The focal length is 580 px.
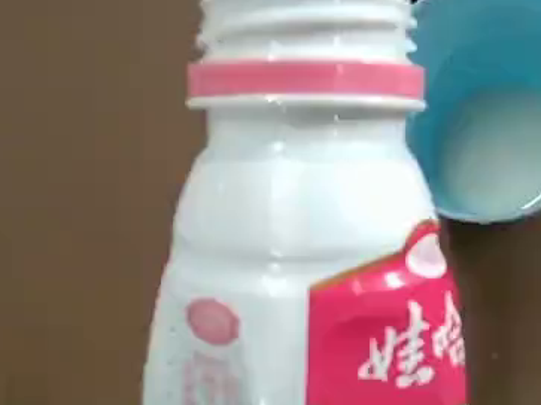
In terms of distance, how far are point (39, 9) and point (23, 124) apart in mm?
72

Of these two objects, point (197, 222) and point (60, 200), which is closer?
point (197, 222)

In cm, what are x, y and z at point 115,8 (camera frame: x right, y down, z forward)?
(-8.8, -11.1, 35.0)

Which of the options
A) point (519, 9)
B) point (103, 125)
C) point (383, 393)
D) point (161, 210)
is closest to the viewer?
point (383, 393)

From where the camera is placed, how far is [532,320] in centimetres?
22.5

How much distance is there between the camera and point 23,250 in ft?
1.161

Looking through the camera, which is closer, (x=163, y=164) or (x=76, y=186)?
(x=163, y=164)

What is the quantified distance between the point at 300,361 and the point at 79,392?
0.274m

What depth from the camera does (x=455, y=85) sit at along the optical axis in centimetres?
22.4

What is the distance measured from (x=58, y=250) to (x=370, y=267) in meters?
0.292

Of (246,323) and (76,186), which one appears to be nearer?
(246,323)

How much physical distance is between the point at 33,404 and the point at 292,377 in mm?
299

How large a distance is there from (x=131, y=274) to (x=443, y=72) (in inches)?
7.61

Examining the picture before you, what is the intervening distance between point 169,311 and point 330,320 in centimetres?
2.9

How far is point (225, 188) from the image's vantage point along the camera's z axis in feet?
0.302

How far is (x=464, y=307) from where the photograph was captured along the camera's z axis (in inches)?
9.37

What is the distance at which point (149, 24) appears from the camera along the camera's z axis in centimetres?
33.8

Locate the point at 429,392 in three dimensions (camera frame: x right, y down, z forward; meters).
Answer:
(0.024, 0.029, 0.084)

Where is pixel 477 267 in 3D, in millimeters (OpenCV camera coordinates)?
(88, 28, 238)

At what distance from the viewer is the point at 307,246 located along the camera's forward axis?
8.4 centimetres

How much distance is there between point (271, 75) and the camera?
0.088 meters

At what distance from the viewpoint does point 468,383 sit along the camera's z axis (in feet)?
0.764

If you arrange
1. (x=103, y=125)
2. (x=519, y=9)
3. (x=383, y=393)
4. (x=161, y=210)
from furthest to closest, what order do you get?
(x=103, y=125), (x=161, y=210), (x=519, y=9), (x=383, y=393)
